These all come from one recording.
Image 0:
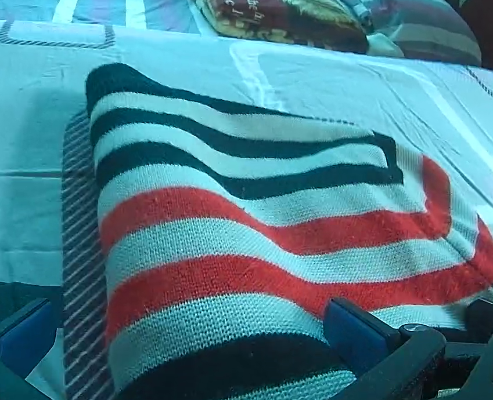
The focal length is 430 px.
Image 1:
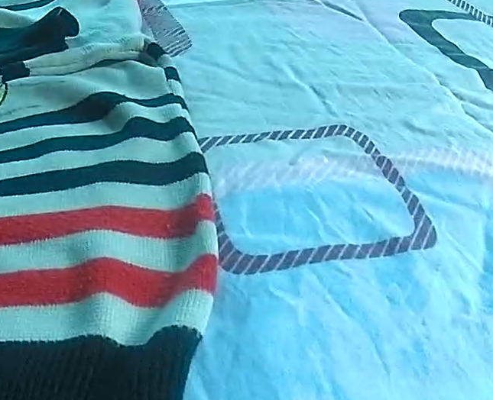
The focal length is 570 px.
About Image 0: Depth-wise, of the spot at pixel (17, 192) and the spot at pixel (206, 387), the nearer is the spot at pixel (206, 387).
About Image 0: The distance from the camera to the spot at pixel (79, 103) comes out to 28 centimeters.
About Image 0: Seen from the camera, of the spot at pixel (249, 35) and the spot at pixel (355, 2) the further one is the spot at pixel (355, 2).
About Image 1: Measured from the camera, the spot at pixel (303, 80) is 38 centimeters away.
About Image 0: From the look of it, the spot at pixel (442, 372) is 9 centimeters from the camera.
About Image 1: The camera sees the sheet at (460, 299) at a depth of 22 centimeters.
